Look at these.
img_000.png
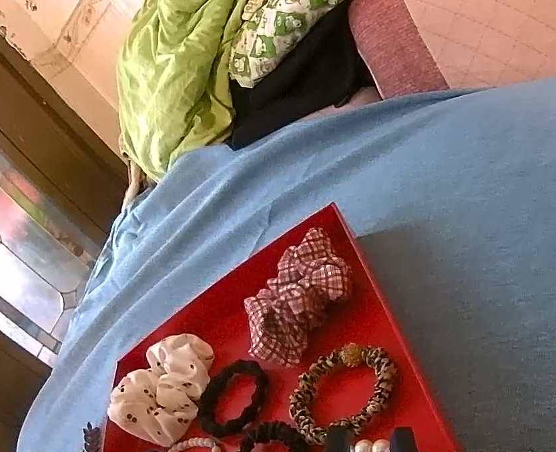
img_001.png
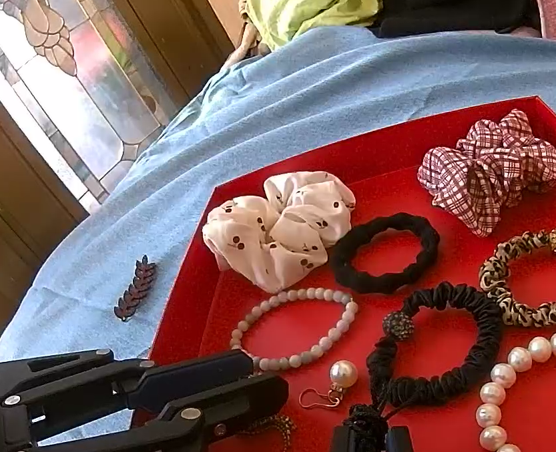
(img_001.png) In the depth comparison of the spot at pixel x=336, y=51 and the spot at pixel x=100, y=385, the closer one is the spot at pixel x=100, y=385.
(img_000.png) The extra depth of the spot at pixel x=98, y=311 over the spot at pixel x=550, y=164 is 341 millimeters.
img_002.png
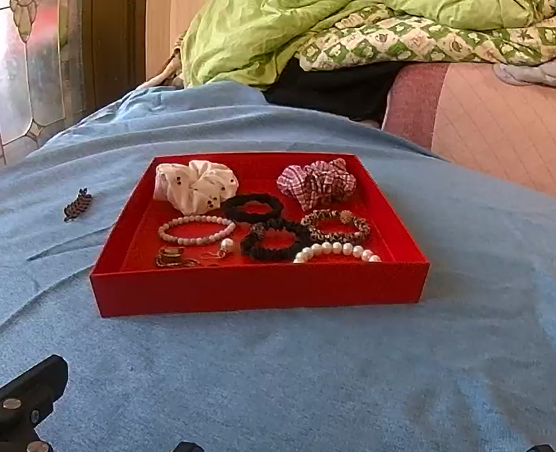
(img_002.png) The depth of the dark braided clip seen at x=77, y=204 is 420 millimeters.
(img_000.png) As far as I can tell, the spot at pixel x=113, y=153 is 1168 millimeters from the camera.
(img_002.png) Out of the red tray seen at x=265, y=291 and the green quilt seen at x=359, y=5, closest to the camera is the red tray.
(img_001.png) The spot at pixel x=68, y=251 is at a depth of 481 millimeters.
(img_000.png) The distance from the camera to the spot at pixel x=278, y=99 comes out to 607 millimeters.
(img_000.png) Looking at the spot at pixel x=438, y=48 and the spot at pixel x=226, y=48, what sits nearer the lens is the spot at pixel x=438, y=48.
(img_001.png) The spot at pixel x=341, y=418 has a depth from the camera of 151 millimeters.
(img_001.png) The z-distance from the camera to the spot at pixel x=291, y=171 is 287 millimeters.
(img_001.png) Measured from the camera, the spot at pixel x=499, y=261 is 162 millimeters away.
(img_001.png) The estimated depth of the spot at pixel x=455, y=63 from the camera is 399 millimeters.
